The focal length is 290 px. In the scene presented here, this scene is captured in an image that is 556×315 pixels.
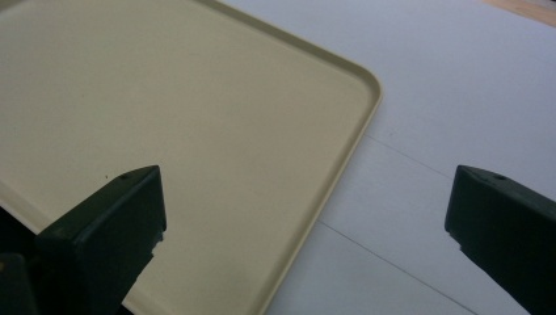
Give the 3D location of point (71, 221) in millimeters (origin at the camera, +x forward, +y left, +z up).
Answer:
(61, 44, -14)

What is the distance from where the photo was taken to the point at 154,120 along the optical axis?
0.808ft

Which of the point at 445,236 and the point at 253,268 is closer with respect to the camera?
the point at 253,268

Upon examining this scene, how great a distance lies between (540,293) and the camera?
0.07m

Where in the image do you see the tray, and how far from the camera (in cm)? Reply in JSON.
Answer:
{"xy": [197, 118], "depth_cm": 25.1}

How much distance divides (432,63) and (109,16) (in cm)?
35.6

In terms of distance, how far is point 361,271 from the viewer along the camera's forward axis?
201 millimetres

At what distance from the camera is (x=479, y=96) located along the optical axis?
293 mm

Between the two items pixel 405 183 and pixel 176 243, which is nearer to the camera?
pixel 176 243

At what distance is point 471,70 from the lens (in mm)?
310

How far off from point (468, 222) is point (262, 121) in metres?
0.20

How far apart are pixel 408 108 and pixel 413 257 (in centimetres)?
14.4

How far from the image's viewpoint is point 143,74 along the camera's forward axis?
10.65 inches

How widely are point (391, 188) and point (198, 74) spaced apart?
0.21 m

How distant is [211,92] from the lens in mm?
267

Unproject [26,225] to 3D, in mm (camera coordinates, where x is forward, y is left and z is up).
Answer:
(185, 164, -44)

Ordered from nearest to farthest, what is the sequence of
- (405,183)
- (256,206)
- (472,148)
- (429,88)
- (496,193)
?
(496,193)
(256,206)
(405,183)
(472,148)
(429,88)

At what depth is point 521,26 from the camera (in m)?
0.35

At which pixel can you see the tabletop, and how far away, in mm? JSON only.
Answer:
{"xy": [445, 99], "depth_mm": 288}
